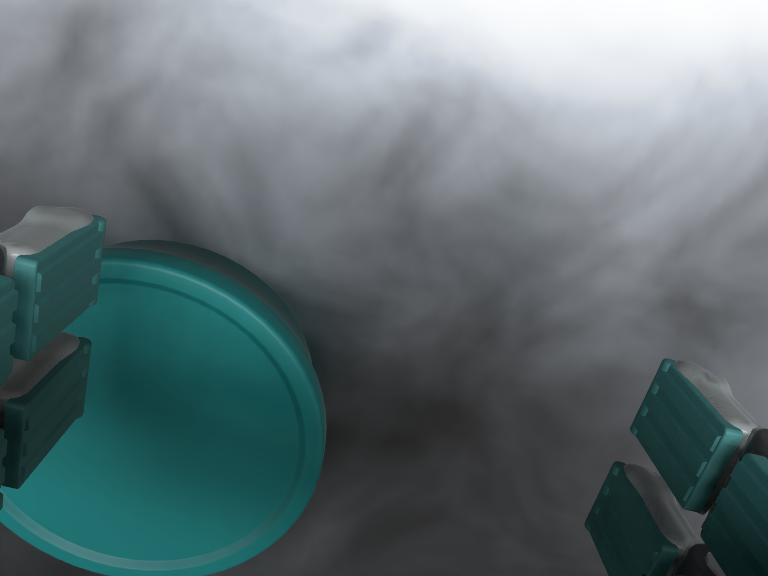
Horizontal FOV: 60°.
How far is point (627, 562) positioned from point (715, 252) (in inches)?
4.06

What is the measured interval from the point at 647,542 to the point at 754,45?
0.433 feet

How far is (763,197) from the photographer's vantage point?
194 millimetres

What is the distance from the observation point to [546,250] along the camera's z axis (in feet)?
0.66

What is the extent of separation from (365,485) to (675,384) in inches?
4.93

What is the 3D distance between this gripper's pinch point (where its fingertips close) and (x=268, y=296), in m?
0.06

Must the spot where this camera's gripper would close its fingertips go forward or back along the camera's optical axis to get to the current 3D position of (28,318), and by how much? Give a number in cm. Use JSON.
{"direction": "back", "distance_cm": 3.7}

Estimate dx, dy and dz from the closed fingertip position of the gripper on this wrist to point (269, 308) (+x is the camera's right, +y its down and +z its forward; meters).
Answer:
(-0.027, -0.016, 0.028)

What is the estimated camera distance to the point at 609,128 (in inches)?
7.33

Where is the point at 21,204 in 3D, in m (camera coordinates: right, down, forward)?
(-0.105, -0.024, 0.194)

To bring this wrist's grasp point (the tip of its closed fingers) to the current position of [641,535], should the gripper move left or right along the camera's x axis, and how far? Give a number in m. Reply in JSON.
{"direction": "right", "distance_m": 0.056}

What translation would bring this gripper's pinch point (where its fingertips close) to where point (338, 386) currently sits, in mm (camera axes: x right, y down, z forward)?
(-11, 11, 69)

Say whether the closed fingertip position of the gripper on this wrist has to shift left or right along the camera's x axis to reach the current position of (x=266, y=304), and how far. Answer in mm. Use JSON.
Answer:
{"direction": "left", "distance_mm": 30}

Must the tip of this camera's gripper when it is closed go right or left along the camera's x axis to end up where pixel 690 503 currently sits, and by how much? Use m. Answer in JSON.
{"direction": "right", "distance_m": 0.061}

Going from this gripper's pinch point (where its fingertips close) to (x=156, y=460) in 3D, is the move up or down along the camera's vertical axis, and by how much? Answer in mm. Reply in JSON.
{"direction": "down", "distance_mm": 27}

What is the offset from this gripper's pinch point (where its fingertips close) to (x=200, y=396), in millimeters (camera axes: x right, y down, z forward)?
(-46, 8, 31)

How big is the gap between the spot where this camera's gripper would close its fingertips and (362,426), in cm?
7.9

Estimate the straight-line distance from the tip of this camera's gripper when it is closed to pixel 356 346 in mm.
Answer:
64

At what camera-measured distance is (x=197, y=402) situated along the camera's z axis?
18.0 cm

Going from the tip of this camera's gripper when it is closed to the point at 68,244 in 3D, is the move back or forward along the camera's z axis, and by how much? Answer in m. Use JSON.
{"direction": "back", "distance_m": 0.030}
